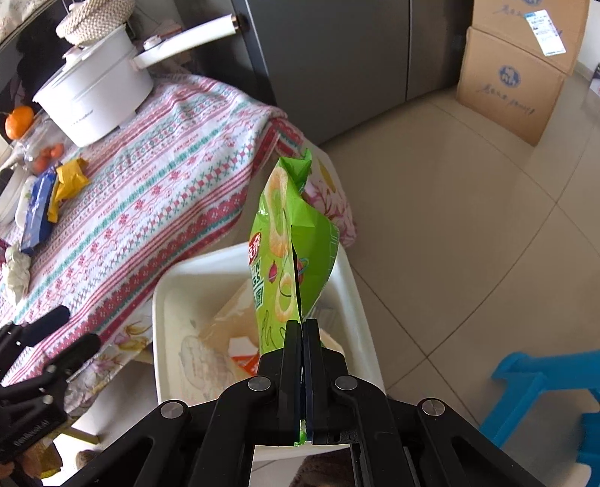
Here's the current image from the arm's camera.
If you measured straight from the point at 526,256 to the point at 215,337 with a ruler, what would you get (millimetres)? Just the number.
Answer:
653
What distance is the point at 218,370 from the camera at (millimetres)? Just the number.
Answer:
327
Distance of the point at 215,337 from the lens (millimetres)? Just the number.
Answer:
345
